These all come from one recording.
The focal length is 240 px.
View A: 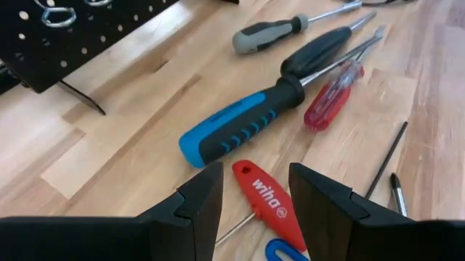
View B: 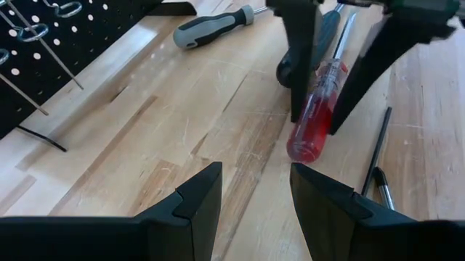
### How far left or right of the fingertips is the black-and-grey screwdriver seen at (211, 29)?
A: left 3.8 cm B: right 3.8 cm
A

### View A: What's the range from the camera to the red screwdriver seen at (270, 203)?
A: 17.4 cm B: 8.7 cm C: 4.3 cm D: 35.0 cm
A

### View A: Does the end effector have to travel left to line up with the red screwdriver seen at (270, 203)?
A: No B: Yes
A

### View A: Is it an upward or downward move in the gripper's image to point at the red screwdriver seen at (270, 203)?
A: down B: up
A

